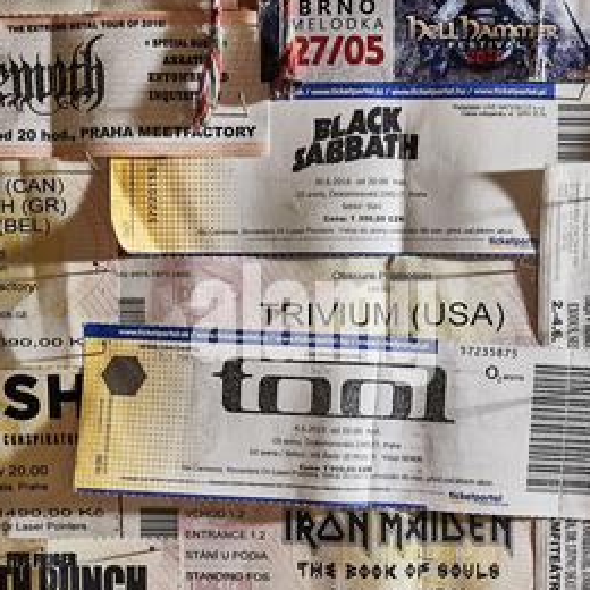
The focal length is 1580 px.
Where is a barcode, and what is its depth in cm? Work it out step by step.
Position in the image: (563, 430)
Edges: (559, 491), (568, 368)
Apparent span = √((568 - 559)² + (491 - 368)²) = 123 px
True span ≈ 4.1 cm
Depth = focal length · true span / apparent span = 1580 · 4.1 / 123 = 52.7 cm
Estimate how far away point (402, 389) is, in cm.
52.8
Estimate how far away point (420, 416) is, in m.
0.529
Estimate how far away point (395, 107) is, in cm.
52.2
